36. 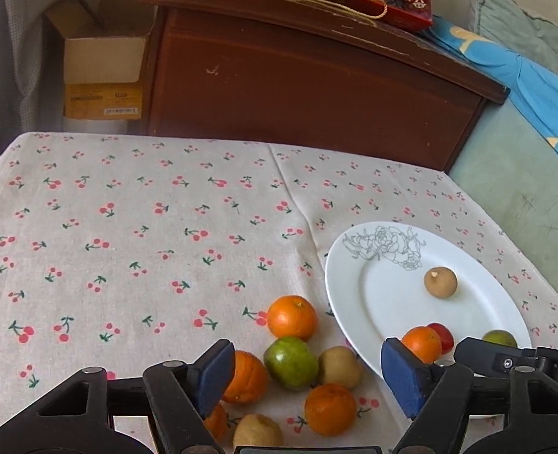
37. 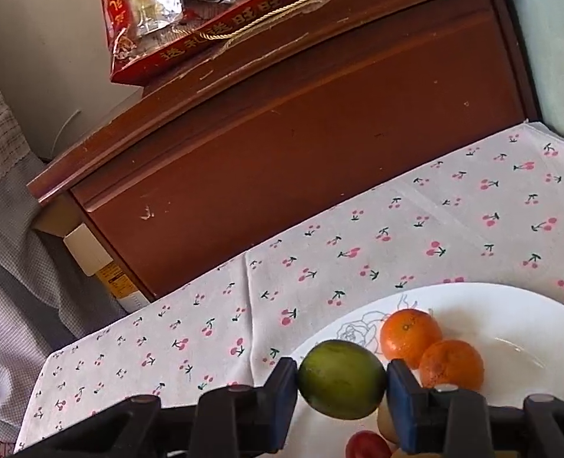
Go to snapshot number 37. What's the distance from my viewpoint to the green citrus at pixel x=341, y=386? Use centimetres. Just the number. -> 12.4
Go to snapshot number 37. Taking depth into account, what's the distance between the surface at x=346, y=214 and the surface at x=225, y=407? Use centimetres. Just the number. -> 29.6
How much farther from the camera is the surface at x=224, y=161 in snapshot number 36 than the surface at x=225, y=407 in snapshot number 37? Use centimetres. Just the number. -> 29.0
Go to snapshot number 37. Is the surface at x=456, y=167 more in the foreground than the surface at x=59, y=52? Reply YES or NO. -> YES
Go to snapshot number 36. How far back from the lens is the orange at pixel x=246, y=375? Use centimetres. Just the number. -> 17.8
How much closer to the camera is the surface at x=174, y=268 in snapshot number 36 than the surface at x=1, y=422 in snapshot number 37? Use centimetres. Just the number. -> 24.0
